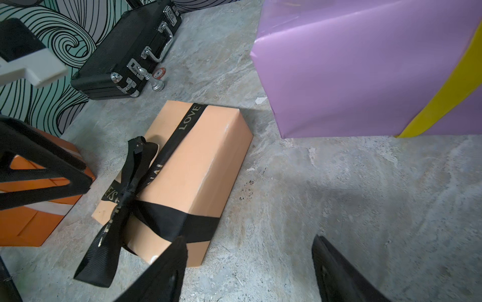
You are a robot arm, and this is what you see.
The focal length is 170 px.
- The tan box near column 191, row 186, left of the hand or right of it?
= left
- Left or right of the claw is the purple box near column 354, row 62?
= right
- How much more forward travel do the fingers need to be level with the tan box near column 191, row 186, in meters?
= 0.077
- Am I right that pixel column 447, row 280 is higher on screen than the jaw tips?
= no
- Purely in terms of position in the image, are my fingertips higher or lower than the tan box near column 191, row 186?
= lower
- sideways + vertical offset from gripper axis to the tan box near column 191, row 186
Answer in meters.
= left: 0.057, then down: 0.022
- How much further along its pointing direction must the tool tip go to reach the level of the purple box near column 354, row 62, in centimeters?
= 7.4
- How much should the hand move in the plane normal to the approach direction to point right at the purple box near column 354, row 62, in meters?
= right: 0.078, then up: 0.086
